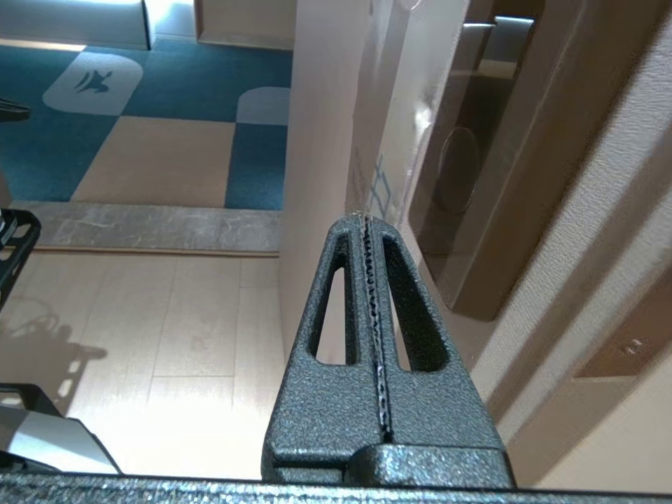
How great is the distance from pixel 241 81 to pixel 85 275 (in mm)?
1618

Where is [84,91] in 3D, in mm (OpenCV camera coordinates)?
(-1256, -802, 2204)

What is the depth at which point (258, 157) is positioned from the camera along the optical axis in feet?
6.317

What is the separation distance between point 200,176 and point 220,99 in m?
0.744

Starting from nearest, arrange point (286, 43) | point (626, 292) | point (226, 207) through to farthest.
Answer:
1. point (626, 292)
2. point (226, 207)
3. point (286, 43)

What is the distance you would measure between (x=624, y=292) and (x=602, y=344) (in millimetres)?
24

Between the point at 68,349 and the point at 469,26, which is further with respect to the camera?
the point at 68,349

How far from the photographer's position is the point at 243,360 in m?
1.153

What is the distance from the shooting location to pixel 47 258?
1330 millimetres

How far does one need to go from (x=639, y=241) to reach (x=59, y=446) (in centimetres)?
83.3

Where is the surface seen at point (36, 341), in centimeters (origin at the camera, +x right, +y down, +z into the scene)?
(-76.4, 22.9, 112.1)

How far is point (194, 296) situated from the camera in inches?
50.94

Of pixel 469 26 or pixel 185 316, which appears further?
pixel 185 316

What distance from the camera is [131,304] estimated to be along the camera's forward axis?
124.9 cm

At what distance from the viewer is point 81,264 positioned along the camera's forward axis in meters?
1.331

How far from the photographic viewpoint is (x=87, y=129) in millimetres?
1933

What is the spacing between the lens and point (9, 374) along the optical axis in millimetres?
1049

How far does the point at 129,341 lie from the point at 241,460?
439 mm

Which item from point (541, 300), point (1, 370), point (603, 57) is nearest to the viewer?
point (603, 57)

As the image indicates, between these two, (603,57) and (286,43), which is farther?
(286,43)

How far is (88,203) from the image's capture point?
5.036 feet

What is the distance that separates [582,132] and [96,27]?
10.306ft

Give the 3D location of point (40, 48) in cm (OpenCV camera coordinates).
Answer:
(-171.9, -118.4, 255.8)
